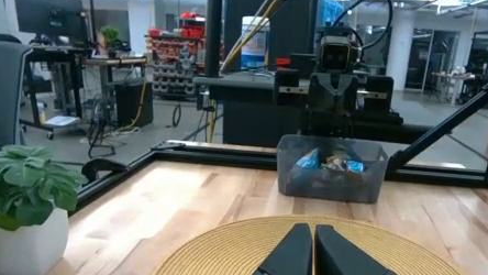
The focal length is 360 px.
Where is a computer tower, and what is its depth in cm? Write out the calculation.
Location: (129, 90)
Endpoints: (117, 104), (152, 102)
Size in the image = sqrt((152 - 117)**2 + (104 - 102)**2) = 35 px
Actual size ~ 38.8 cm
Distance = focal length * actual size / size in the image = 360 * 38.8 / 35 = 399.1 cm
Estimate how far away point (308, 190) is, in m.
0.677
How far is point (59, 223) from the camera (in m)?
0.410
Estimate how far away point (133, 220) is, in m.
0.538
